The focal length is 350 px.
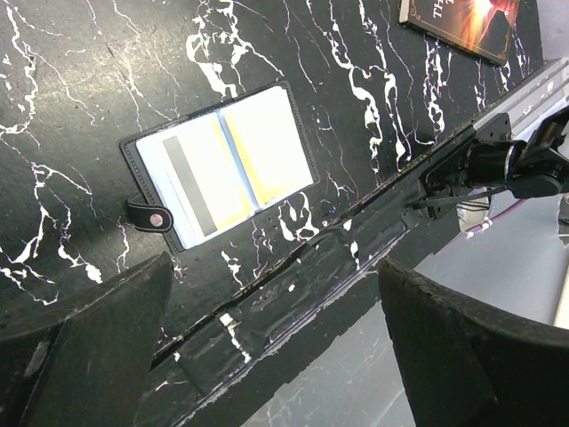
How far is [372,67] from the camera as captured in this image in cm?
37.4

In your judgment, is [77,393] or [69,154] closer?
[77,393]

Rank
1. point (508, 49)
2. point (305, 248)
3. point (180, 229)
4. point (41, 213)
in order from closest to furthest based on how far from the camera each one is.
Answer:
1. point (41, 213)
2. point (180, 229)
3. point (305, 248)
4. point (508, 49)

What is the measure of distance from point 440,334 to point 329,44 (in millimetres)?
322

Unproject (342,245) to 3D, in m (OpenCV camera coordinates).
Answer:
(0.073, 0.034, 0.393)

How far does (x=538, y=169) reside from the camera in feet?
1.22

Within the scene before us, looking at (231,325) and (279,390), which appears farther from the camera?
(279,390)

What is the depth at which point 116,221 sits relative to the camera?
26.8 centimetres

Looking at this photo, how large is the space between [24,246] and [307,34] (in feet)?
0.97

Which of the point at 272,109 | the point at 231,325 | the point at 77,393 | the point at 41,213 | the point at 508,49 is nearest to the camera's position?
the point at 77,393

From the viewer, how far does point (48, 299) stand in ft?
0.83

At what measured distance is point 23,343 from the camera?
62 millimetres

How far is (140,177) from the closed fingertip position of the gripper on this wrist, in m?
0.17

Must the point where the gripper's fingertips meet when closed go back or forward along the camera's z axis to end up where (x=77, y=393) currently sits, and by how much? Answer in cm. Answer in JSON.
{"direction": "back", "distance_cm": 7.0}

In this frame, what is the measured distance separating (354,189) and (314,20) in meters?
0.17

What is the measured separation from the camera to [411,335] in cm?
11.0

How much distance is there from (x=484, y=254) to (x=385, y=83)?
33.6 cm

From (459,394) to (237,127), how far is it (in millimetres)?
257

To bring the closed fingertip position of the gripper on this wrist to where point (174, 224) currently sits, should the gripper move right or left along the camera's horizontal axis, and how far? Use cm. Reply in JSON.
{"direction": "left", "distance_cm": 8.2}

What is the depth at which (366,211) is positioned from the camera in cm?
40.4

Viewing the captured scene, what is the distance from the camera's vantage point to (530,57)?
52.8cm

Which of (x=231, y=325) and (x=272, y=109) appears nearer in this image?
(x=272, y=109)

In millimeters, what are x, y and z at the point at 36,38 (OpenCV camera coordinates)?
(-159, -117, 227)

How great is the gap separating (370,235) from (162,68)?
281 mm

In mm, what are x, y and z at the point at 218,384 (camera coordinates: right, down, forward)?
(-58, 164, 338)

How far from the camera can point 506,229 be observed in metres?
0.57

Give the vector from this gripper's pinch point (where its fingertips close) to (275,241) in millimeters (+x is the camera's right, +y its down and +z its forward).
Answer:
(-1, 6, 196)
